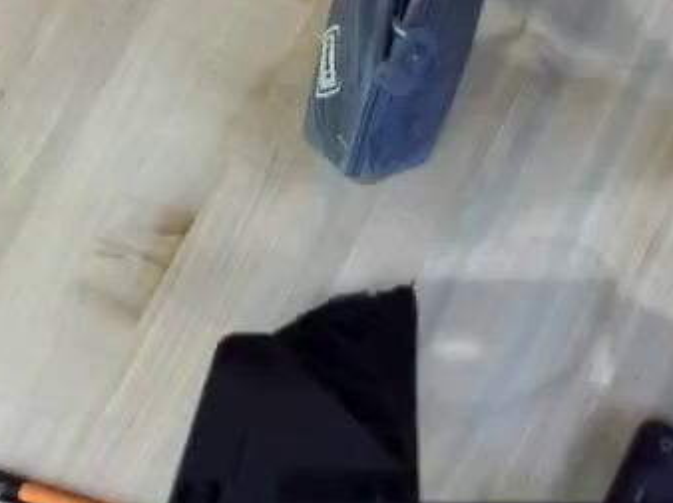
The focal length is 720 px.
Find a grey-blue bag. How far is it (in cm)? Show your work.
Position in the image: (399, 32)
Edge pixels: (332, 7), (471, 44)
Size in pixels = √((471 − 332)² + (44 − 7)²) = 144 px
True size ≈ 7.6 cm
Depth = focal length × true size ÷ size in pixels = 720 × 7.6 ÷ 144 = 38.0 cm
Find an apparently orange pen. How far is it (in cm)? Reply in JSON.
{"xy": [22, 494], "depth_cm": 41.2}
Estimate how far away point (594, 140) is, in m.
0.436
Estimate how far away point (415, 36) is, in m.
0.351
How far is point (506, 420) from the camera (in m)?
0.417
